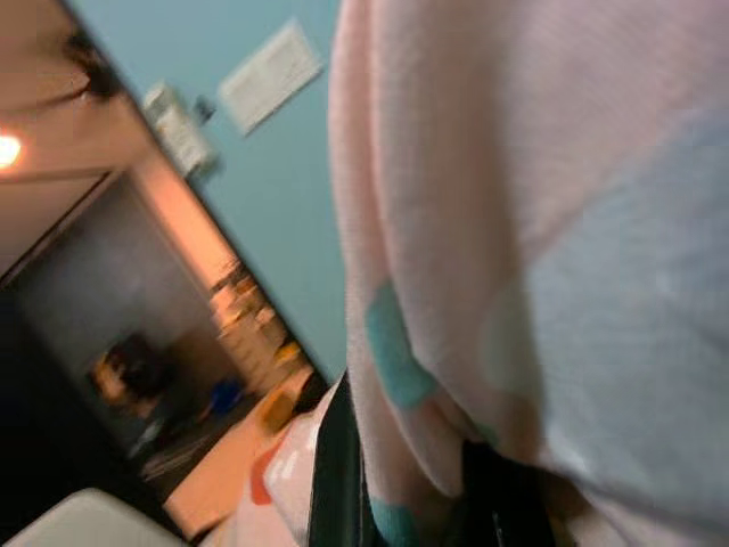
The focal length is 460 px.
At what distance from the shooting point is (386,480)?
63mm

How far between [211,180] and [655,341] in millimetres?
779

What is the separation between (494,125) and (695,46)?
0.86 inches

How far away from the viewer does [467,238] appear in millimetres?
58

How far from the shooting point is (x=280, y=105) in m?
0.712

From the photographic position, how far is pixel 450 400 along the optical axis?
0.062 metres

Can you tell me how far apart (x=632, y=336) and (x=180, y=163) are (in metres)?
0.794

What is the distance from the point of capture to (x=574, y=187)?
56 millimetres

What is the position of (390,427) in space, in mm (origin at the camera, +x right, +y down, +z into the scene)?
(3, 21, 62)

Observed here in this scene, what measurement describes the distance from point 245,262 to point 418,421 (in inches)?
29.87

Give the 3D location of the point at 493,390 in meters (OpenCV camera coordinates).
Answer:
(0.017, 0.016, 0.061)

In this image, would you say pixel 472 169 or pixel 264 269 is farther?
pixel 264 269

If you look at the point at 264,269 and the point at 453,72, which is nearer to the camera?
the point at 453,72

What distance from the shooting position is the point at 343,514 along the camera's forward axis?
0.062 m

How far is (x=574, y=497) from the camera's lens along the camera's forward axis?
0.215 ft

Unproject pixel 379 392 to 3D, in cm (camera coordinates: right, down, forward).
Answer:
(0.2, 1.6, 6.1)

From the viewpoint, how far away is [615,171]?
54 millimetres

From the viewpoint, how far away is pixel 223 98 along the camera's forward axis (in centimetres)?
72.8

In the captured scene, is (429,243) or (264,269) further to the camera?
(264,269)

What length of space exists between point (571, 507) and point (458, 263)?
0.130 feet
